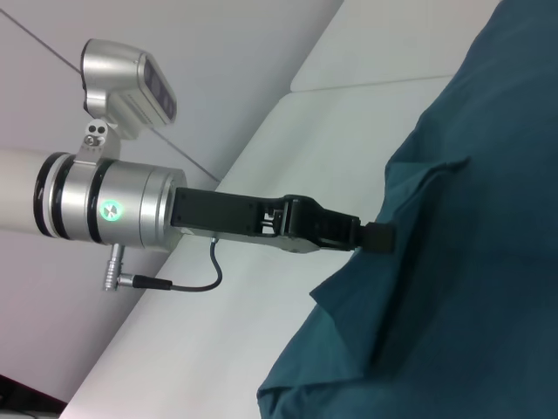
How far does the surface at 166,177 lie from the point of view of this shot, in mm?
351 millimeters
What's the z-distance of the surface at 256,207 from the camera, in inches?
13.4 inches
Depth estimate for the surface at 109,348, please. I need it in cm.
74.7 centimeters
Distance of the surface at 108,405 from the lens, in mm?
651 millimeters
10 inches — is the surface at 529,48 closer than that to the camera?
no
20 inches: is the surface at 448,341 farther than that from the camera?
no
